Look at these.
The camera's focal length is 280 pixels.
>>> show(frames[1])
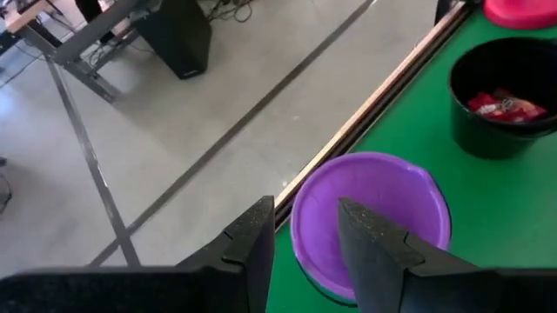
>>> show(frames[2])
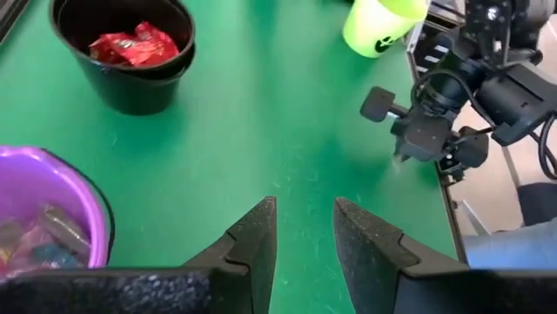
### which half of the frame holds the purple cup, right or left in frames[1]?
right

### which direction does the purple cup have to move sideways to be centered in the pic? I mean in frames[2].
right

